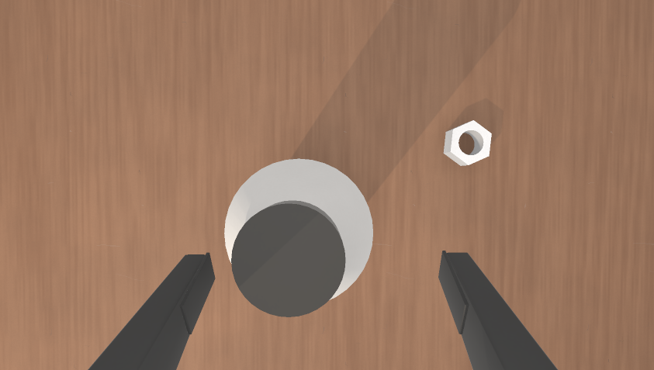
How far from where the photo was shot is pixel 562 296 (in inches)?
9.87

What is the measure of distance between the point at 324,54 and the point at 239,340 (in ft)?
0.674

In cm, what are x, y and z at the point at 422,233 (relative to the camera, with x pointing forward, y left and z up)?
(24.8, -6.6, -3.4)

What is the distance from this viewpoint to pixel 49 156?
242 mm

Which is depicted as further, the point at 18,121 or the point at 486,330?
the point at 18,121

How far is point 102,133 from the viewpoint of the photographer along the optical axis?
0.243 metres

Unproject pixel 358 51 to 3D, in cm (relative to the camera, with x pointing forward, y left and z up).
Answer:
(24.5, -2.2, 9.1)

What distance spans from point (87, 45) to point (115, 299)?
174 mm

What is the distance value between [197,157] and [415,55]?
16.5 cm

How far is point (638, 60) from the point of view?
0.248 m

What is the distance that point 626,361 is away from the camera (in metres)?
0.252

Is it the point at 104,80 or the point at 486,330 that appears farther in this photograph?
the point at 104,80

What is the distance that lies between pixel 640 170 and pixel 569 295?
0.330 ft

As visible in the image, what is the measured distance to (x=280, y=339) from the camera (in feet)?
0.813

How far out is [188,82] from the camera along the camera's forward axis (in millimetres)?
243

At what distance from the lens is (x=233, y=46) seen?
24.3 centimetres

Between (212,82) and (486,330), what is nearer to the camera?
(486,330)
